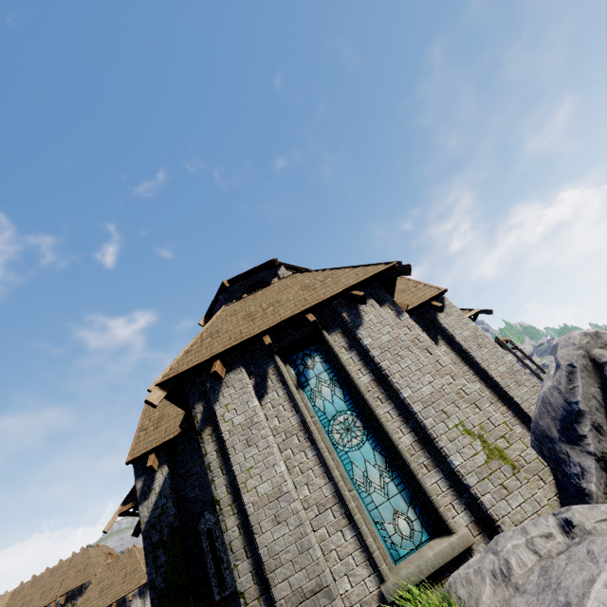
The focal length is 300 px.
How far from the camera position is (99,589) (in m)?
25.2

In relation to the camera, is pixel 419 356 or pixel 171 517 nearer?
pixel 419 356

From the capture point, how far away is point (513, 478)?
5449 mm

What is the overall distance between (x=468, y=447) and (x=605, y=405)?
2581 mm

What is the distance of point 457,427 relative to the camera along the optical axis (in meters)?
6.06

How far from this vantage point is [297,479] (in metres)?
6.14

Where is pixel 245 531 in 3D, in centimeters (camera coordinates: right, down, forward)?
(-110, 432, 575)

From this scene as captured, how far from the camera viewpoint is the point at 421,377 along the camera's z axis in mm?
6750

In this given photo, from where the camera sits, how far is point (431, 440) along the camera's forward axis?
20.1 ft

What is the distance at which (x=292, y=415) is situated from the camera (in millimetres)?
6887

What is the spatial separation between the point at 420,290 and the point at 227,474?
920 cm

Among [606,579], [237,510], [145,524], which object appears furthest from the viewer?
[145,524]

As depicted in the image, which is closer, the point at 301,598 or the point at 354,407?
the point at 301,598

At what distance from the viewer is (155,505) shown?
28.7ft

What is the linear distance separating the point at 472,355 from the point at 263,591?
27.7 ft

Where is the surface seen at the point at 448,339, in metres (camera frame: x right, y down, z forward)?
(5.05, 1.24, 10.59)

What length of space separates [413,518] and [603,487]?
313cm

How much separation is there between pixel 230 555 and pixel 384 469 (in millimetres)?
3284

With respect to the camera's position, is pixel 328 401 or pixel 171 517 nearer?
pixel 328 401

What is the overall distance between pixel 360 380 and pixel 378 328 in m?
1.39

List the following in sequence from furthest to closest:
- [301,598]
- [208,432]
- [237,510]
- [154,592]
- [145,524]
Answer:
[145,524]
[154,592]
[208,432]
[237,510]
[301,598]

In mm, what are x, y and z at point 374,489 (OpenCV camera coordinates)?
(1394, 3677, 5988)

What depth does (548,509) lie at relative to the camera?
202 inches
